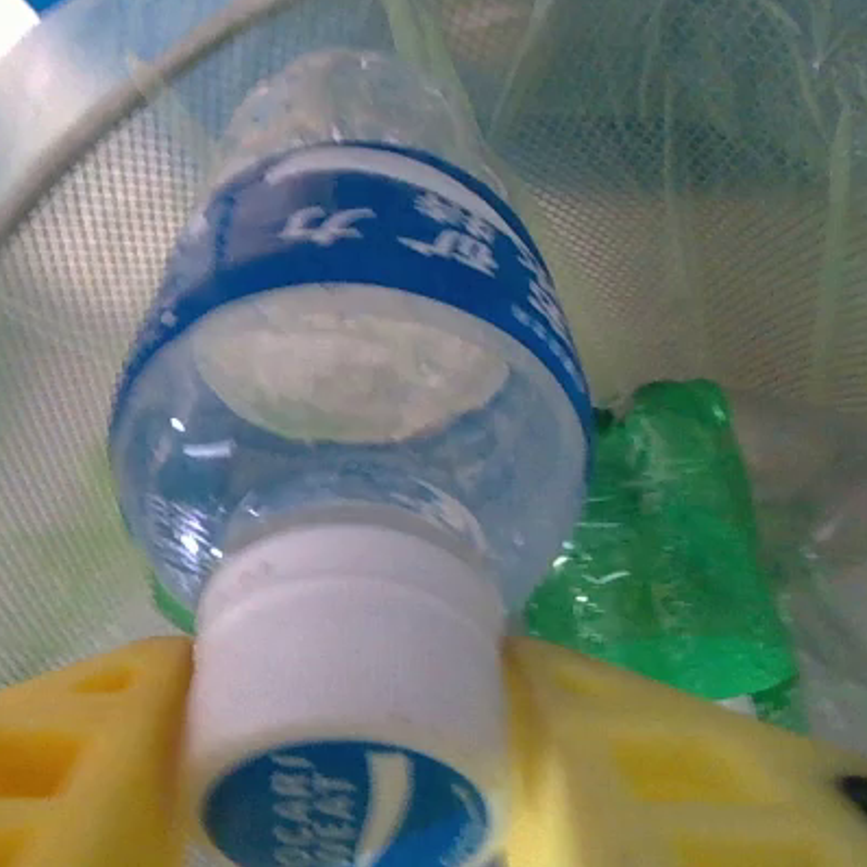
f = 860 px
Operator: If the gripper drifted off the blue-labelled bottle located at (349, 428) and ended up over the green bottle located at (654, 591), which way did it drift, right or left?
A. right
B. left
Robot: A.
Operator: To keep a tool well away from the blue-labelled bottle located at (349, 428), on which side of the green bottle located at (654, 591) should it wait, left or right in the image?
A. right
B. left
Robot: A.
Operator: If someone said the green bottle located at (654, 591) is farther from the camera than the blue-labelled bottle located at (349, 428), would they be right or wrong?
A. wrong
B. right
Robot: B.
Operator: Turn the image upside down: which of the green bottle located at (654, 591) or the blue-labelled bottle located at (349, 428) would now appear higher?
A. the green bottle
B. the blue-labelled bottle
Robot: A.
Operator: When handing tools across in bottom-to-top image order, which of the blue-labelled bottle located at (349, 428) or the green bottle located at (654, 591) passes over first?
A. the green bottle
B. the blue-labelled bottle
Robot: A.
